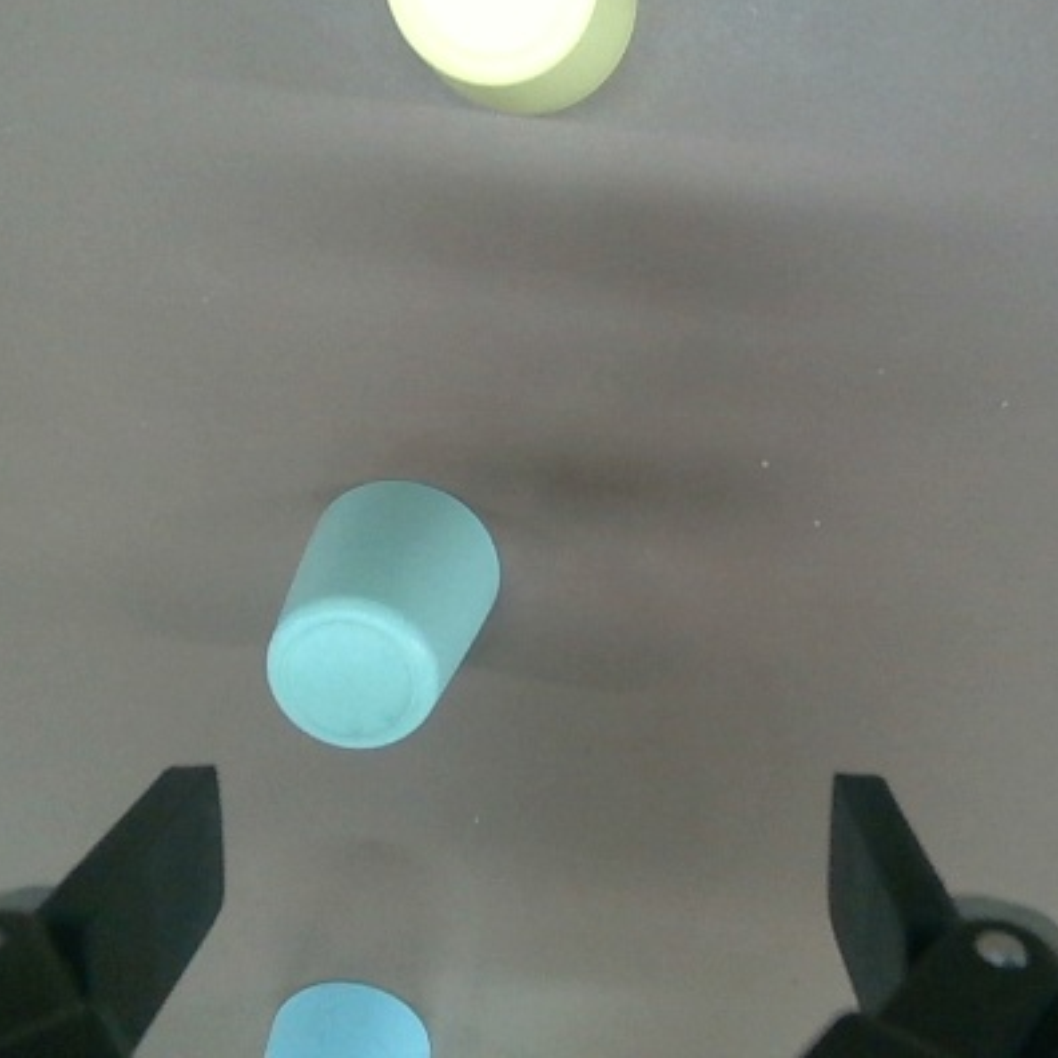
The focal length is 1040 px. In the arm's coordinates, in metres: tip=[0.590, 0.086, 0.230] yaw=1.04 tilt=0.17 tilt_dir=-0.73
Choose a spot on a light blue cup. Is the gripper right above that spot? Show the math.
Light blue cup: pixel (394, 591)
Spot straight below the gripper: (591, 404)
Gap right in the picture ≈ -0.062 m
Gap up in the picture ≈ -0.045 m
Picture right, in the arm's axes = (cos(yaw), sin(yaw)) = (cos(1.04), sin(1.04)) = (0.506, 0.862)
Picture up, in the arm's axes = (-sin(yaw), cos(yaw)) = (-0.862, 0.506)
Move = gap right * picture right + gap up * picture up = -0.062 * (0.506, 0.862) + (-0.045) * (-0.862, 0.506) = (0.007, -0.076) m
New position = tip + move = (0.590, 0.086) + (0.007, -0.076) = (0.597, 0.010) m
Distance to move = sqrt(0.007^2 + (-0.076)^2) = 0.076 m
Lined up (within 0.02 m)? 0.076 >= 0.02, so no
